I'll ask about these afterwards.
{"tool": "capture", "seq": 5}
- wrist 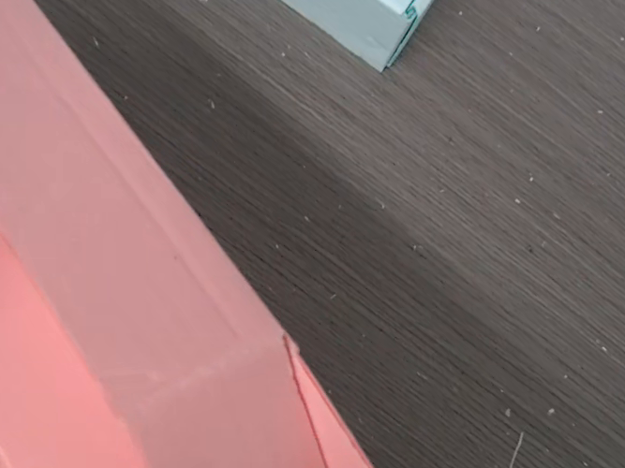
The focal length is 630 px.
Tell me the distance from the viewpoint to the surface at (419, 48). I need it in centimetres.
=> about 33.5 cm
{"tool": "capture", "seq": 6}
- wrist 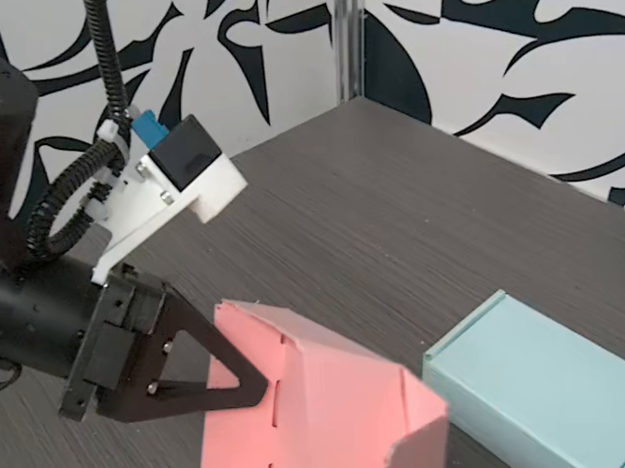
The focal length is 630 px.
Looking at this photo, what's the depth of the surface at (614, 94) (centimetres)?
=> about 69.4 cm
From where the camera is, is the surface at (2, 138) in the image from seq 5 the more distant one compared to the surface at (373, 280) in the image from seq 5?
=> no
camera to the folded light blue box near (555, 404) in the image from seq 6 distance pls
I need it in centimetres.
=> about 44.0 cm
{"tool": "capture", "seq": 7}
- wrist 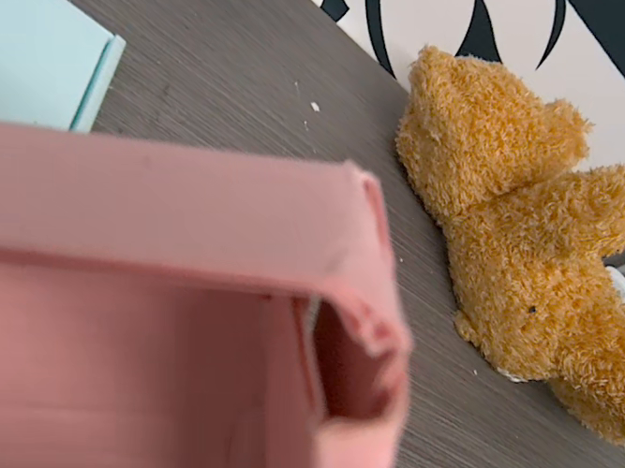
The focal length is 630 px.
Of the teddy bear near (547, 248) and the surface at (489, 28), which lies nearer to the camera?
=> the teddy bear near (547, 248)
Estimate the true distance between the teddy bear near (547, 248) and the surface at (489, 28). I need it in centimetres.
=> about 24.9 cm
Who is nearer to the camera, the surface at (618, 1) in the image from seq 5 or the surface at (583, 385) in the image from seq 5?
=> the surface at (583, 385) in the image from seq 5
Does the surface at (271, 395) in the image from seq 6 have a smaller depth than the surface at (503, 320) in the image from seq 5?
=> no
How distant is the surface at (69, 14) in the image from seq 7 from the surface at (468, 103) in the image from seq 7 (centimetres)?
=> about 25.2 cm
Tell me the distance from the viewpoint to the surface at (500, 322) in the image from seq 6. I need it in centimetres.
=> about 50.6 cm
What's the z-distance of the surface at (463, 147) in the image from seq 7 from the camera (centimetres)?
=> about 41.9 cm
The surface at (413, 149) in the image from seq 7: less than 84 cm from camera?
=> yes
